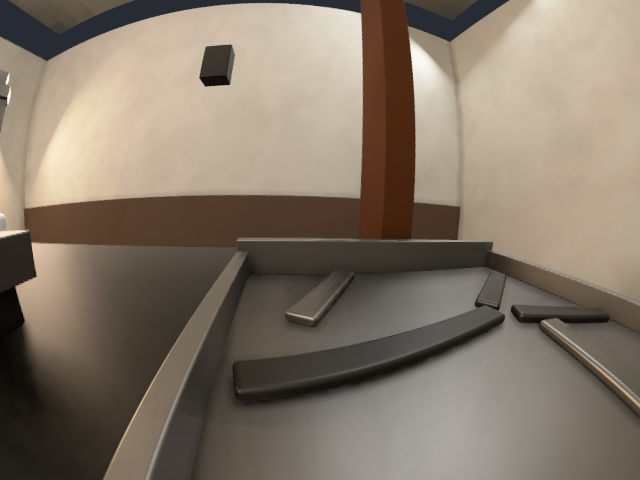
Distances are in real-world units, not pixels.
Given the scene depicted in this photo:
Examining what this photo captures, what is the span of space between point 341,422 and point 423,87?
2004 millimetres

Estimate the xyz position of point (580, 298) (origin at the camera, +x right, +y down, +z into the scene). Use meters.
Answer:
(0.318, 0.071, 0.169)

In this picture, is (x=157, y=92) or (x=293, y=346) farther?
(x=157, y=92)

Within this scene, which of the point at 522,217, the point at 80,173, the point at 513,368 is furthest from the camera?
the point at 80,173

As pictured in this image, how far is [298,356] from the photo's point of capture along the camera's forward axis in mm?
127

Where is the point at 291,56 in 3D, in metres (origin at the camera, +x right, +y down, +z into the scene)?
(-0.189, -1.220, 1.300)

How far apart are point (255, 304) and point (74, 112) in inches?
92.12

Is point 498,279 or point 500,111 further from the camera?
point 500,111

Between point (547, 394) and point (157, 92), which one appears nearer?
point (547, 394)

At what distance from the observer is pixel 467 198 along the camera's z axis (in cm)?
158.2

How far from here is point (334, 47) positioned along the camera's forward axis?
1.327 metres

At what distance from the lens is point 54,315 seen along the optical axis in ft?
0.489

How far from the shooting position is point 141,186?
1291 mm

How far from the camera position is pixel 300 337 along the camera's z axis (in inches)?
6.47

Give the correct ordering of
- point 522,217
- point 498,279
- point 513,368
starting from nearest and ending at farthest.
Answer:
point 513,368 < point 498,279 < point 522,217

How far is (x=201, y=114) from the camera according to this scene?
4.209 feet

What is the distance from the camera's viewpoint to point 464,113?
58.77 inches

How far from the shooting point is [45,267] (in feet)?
0.873

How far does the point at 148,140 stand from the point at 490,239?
2.365 metres

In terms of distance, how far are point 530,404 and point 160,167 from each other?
1762 millimetres

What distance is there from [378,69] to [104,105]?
2.004 metres

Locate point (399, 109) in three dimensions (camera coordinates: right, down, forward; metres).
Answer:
(0.113, -0.186, 0.302)

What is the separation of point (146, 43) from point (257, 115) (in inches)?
46.57
